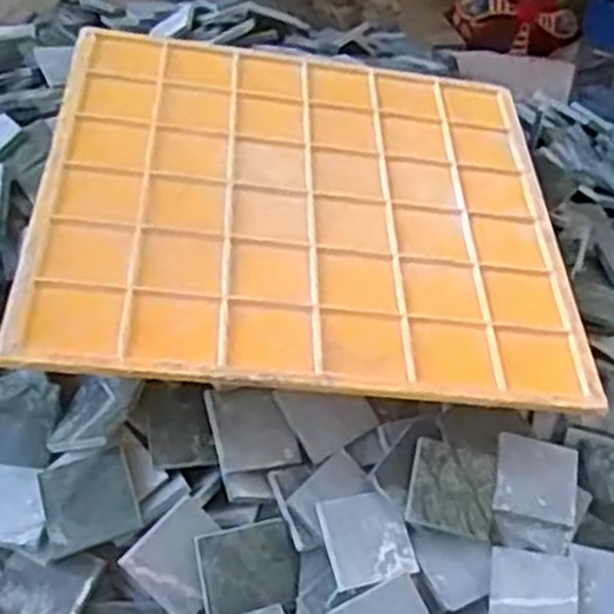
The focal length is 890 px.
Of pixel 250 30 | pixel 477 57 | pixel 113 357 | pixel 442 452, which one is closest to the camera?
pixel 113 357

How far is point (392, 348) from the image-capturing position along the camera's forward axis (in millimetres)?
494

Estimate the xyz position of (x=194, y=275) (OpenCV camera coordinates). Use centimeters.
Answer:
(-6.4, -1.7, 51.3)

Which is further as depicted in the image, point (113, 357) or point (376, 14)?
point (376, 14)

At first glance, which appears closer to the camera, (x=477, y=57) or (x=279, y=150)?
(x=279, y=150)

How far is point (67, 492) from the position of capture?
1.578 ft

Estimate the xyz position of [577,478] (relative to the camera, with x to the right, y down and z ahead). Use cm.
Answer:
(16.0, 10.1, 51.3)

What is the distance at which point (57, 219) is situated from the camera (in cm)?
52.3

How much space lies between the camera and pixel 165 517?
47.0 centimetres

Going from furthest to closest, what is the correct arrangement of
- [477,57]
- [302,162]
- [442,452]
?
[477,57], [302,162], [442,452]

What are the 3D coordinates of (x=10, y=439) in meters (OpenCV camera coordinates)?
(-0.170, 0.077, 0.514)

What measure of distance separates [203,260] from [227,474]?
12.5cm

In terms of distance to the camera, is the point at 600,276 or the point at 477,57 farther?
the point at 477,57

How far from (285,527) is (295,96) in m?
0.320

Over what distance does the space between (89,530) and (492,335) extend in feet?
0.821

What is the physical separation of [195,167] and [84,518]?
0.233 meters

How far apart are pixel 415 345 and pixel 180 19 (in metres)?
0.479

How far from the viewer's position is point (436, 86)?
68.5cm

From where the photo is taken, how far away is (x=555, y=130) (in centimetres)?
77.7

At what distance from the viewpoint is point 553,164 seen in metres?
0.716

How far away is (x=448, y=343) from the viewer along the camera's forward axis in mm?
503

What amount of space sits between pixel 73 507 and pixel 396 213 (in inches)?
10.61

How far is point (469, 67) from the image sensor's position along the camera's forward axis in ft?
3.540
